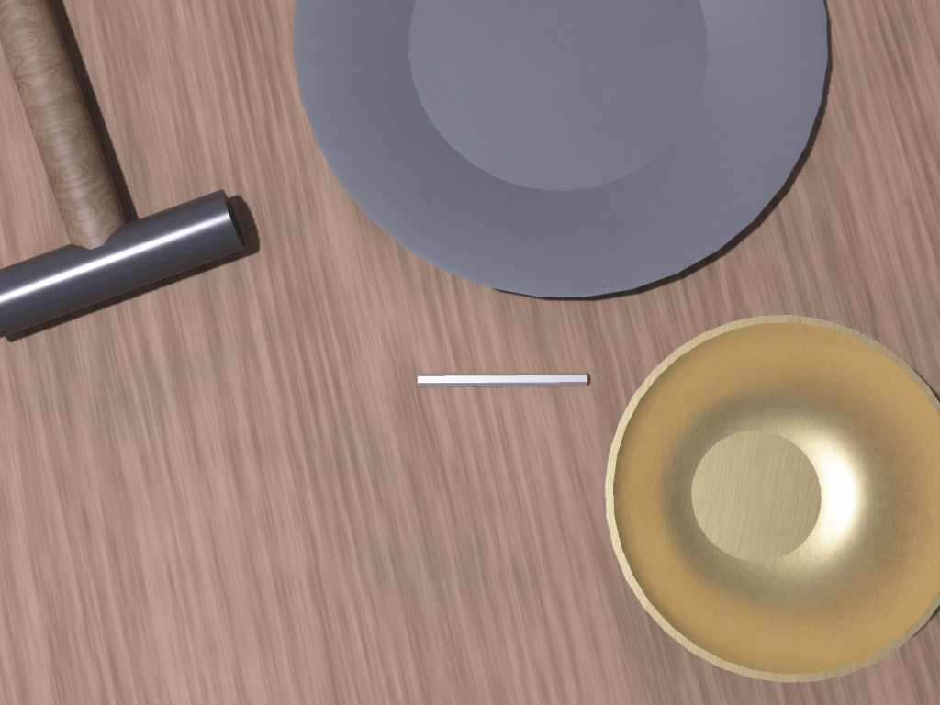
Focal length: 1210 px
A string stretched from the bowl at <780, 498> to the surface at <26, 680> would measure 13in.
In camera coordinates, the surface at <26, 680> has a depth of 20in.
The distance of the surface at <537, 4> from the surface at <195, 72> is about 6in.
